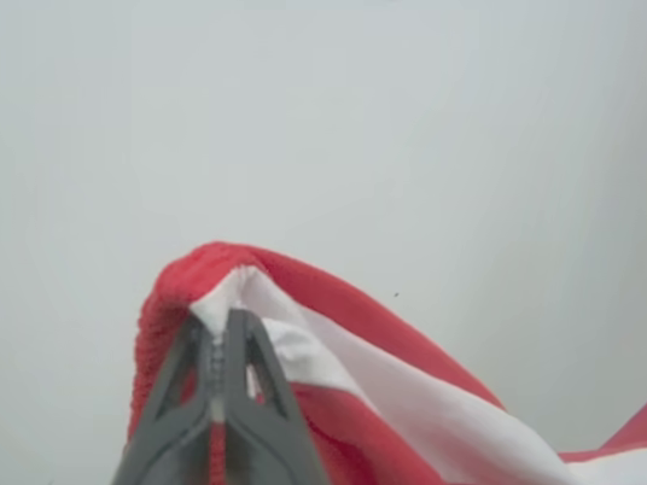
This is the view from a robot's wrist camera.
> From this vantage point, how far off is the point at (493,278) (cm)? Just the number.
83.0
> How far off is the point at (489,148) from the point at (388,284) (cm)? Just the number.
21.3
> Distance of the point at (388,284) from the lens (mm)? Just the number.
700
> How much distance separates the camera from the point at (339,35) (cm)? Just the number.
58.6
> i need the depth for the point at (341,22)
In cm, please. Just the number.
58.5
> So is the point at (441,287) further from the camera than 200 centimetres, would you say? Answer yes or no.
No
